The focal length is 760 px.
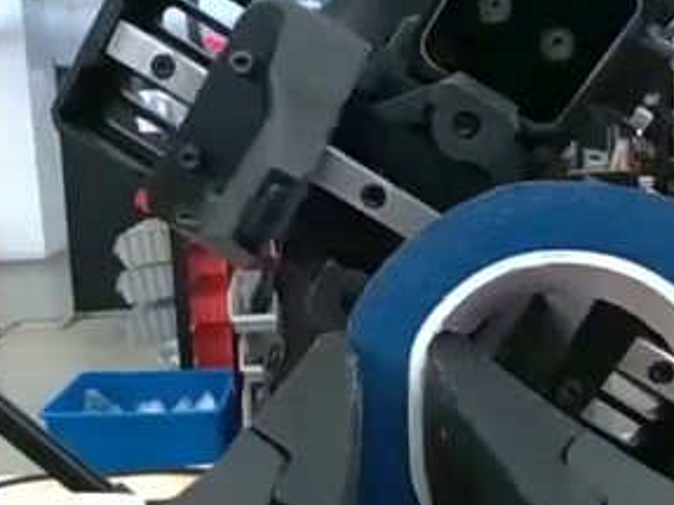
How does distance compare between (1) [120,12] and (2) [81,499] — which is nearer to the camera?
(1) [120,12]

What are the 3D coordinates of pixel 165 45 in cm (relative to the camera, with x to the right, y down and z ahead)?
(-4.4, -5.2, 18.9)

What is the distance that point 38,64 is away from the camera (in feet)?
16.491

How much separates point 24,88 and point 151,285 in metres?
2.929

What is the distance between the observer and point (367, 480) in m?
0.097

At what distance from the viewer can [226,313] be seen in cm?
252.1

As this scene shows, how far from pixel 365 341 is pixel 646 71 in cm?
13.9

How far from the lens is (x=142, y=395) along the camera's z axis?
2.530m

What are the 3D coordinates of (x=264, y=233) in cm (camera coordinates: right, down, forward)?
(-1.8, -0.5, 18.1)

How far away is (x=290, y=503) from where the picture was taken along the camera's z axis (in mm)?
61

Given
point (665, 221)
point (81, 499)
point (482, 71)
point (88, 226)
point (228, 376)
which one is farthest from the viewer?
point (88, 226)

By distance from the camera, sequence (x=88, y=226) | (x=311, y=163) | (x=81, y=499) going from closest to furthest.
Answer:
(x=311, y=163) < (x=81, y=499) < (x=88, y=226)

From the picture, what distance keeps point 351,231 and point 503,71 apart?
59 mm

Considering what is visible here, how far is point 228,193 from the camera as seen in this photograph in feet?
0.593

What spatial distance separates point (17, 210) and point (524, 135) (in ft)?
17.413

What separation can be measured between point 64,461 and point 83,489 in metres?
0.029

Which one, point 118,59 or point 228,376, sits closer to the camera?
point 118,59

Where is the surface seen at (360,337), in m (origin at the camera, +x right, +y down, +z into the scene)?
(0.003, 0.011, 0.102)

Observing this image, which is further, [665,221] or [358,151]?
[358,151]

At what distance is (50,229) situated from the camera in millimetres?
5106

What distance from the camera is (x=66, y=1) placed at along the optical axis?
5.050 m

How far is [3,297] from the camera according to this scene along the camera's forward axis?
4.695 meters

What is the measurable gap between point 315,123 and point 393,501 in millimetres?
101
